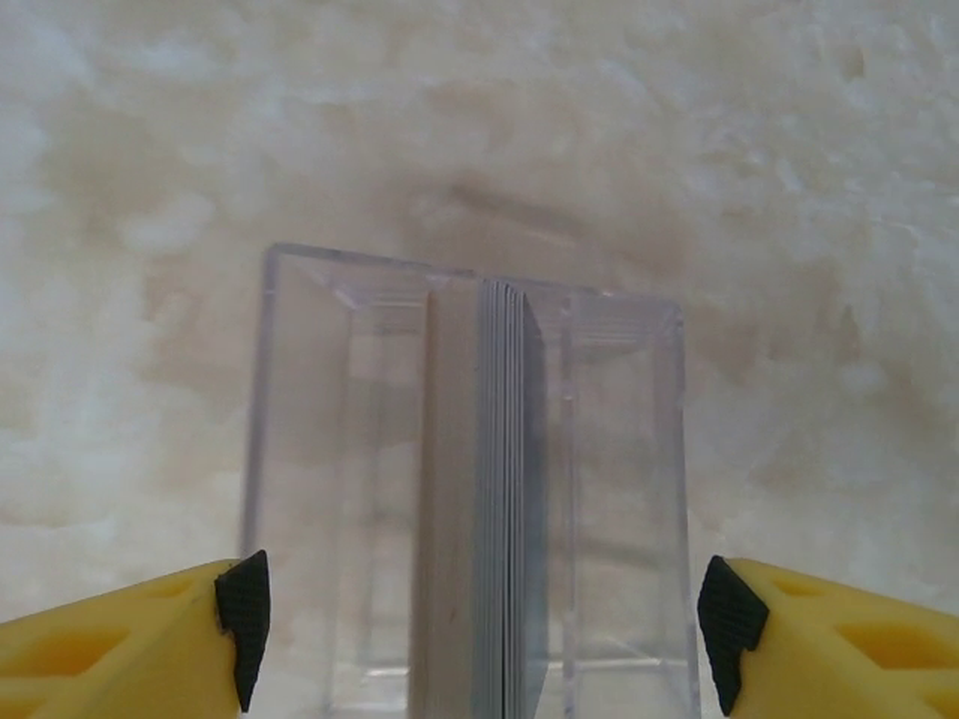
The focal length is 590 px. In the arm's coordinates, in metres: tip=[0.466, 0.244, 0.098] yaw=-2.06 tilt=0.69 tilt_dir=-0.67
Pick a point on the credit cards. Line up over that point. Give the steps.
Credit cards: pixel (505, 478)
Spot straight below the gripper: (441, 549)
Gap right in the image ≈ 0.020 m
Gap up in the image ≈ 0.021 m
Image right, in the arm's axes = (cos(yaw), sin(yaw)) = (cos(-2.06), sin(-2.06)) = (-0.470, -0.883)
Image up, in the arm's axes = (-sin(yaw), cos(yaw)) = (0.883, -0.470)
Move = gap right × image right + gap up × image up = 0.020 × (-0.470, -0.883) + 0.021 × (0.883, -0.470) = (0.009, -0.028) m
Target = tip + move = (0.466, 0.244) + (0.009, -0.028) = (0.475, 0.216) m
Length of the move = √(0.009² + (-0.028)²) = 0.029 m
Lined up before the move (within 0.02 m)? 0.029 ≥ 0.02, so no
